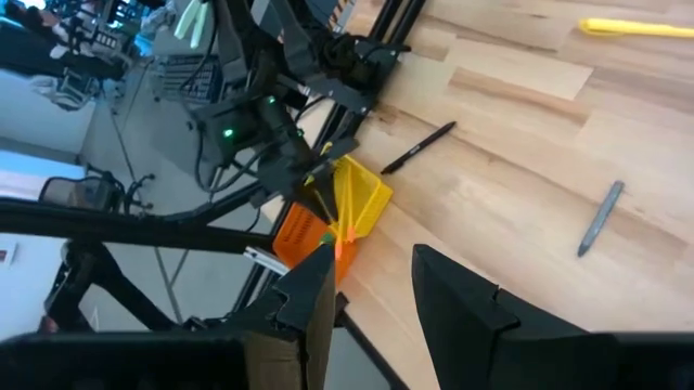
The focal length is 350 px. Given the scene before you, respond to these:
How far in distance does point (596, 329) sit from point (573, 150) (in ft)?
0.647

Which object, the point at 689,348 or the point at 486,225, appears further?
the point at 486,225

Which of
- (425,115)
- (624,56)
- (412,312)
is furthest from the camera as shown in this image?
(425,115)

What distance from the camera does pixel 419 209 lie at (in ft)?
1.747

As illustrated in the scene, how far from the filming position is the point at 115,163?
4.572 meters

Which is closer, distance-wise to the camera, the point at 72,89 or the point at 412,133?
the point at 412,133

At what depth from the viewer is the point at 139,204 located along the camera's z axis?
3.717 meters

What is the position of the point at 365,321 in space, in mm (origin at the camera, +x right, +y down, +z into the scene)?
(35, 197, 559)

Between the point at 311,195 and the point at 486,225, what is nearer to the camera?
the point at 486,225

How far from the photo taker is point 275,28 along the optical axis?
0.536 metres

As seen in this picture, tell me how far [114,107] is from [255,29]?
578.1cm

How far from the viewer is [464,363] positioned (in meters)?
0.072

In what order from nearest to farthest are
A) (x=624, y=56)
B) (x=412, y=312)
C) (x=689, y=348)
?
1. (x=689, y=348)
2. (x=624, y=56)
3. (x=412, y=312)

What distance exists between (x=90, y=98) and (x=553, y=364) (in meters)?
5.943

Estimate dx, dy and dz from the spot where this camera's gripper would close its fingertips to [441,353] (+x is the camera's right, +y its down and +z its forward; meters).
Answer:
(0.013, 0.019, -0.025)

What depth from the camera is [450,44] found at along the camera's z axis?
54.8 centimetres

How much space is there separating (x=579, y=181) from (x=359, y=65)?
379 mm

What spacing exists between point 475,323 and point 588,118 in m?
0.434

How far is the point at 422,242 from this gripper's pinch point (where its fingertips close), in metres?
0.424

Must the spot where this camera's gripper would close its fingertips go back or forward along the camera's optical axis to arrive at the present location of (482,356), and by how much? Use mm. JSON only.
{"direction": "back", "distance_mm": 44}

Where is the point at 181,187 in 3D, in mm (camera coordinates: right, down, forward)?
(-1439, -85, 3105)

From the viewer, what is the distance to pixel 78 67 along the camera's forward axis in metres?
4.327

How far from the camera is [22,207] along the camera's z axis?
0.419 meters

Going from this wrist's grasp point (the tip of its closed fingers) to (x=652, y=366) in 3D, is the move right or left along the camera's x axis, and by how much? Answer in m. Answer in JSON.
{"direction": "right", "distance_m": 0.021}

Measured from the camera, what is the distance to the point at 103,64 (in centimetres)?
436.7

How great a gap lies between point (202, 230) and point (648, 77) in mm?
617

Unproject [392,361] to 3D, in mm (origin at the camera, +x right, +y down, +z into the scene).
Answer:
(71, 241, 514)
